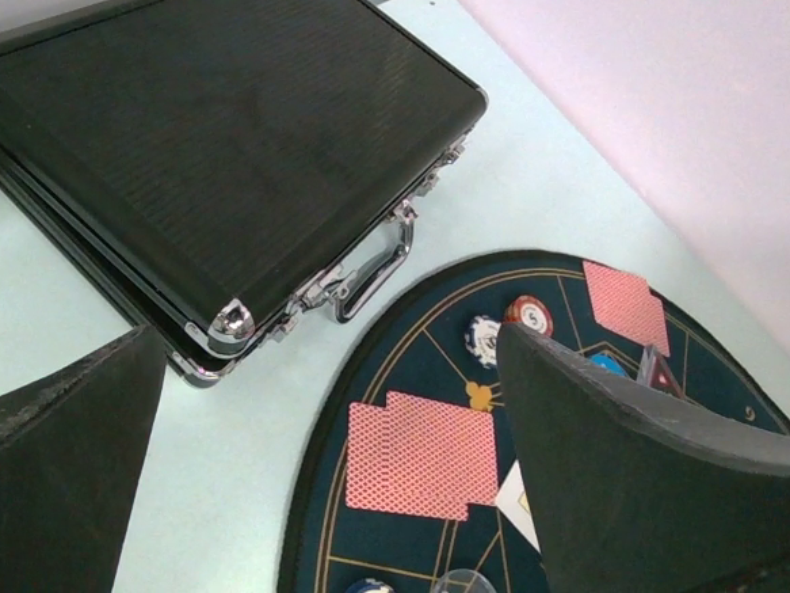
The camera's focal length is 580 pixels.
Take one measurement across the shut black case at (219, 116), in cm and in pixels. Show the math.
Real size ≈ 24.7 cm
Endpoints: (112, 5), (382, 286)
Apparent size = √((382 − 112)² + (286 − 5)²) = 390 px
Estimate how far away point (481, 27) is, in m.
0.657
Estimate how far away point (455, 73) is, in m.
0.429
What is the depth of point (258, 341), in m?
0.298
